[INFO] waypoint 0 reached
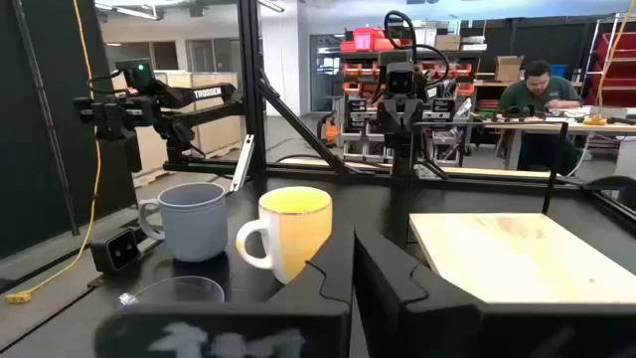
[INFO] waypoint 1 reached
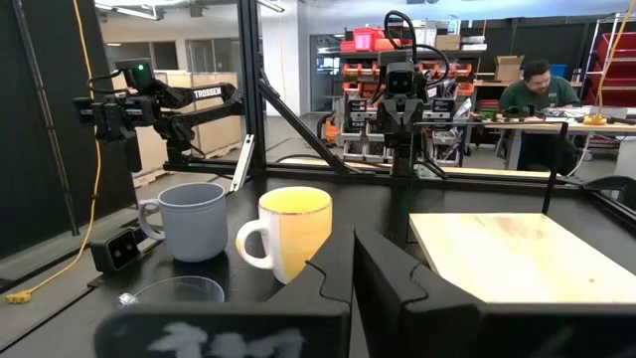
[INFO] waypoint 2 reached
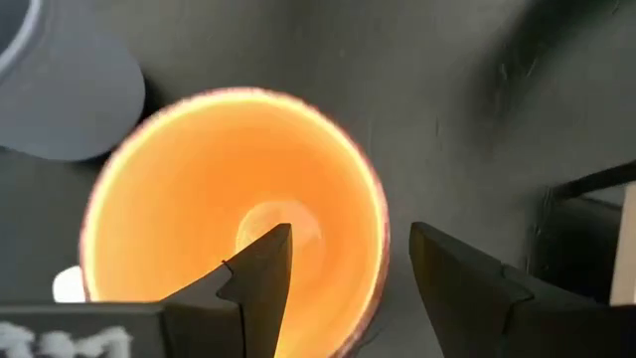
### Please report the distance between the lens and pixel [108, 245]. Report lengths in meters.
0.09

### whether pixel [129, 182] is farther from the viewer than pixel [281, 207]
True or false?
False

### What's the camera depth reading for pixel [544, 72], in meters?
0.22

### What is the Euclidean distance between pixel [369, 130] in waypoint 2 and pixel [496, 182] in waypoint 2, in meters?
0.09

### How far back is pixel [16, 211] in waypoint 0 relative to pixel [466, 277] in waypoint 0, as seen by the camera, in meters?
1.46

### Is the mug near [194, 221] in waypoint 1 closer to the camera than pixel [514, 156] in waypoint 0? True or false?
True

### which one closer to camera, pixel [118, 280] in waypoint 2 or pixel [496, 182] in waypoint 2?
pixel [118, 280] in waypoint 2

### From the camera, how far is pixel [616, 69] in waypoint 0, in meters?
3.20

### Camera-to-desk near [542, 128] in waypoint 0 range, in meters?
2.03

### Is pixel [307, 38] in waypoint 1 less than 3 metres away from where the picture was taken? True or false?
False

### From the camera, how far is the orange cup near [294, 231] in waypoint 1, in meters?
0.35

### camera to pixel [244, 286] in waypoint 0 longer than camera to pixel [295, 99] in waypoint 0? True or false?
False

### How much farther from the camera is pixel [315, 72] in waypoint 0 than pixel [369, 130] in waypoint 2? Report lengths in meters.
4.30

